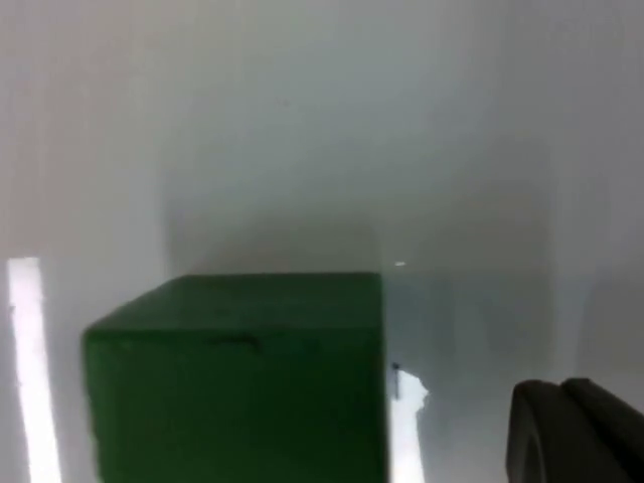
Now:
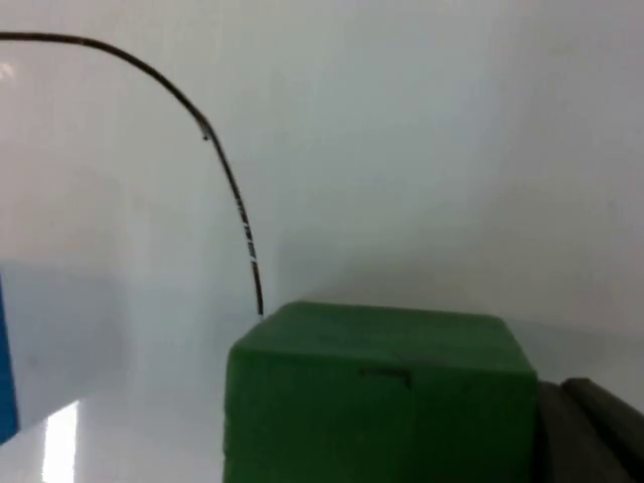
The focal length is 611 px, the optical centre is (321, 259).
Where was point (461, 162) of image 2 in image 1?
[108, 164]
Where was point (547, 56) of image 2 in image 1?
[161, 57]
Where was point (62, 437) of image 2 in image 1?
out of view
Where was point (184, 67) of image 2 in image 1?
out of view
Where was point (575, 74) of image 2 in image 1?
[187, 72]
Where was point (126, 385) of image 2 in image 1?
out of view
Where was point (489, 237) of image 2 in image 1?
[146, 231]
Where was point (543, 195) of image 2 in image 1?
[184, 187]
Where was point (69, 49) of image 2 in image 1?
out of view
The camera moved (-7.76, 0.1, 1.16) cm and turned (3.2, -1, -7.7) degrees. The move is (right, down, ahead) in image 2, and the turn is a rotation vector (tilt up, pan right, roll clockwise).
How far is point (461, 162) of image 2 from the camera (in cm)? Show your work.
In image 1: (108, 164)
Lens distortion: small
Corrected for the turn = (108, 164) rotated by (-3.2, 1, 7.7) degrees = (134, 173)
Shift in x = 134 - 461 = -327 px
Pixels from centre = 134 - 321 = -187 px
Depth = (focal length * move right - pixels from centre * move ahead) / shift = (611 * (-7.76) - (-187) * 1.16) / (-327) = (-4741.36 - (-216.92)) / (-327) = -4524.44 / (-327) = 13.8 cm
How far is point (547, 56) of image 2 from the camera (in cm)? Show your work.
In image 1: (161, 57)
Lens distortion: small
Corrected for the turn = (161, 57) rotated by (-3.2, 1, 7.7) degrees = (201, 76)
Shift in x = 201 - 547 = -346 px
Pixels from centre = 201 - 321 = -120 px
Depth = (focal length * move right - pixels from centre * move ahead) / shift = (611 * (-7.76) - (-120) * 1.16) / (-346) = (-4741.36 - (-139.2)) / (-346) = -4602.16 / (-346) = 13.3 cm
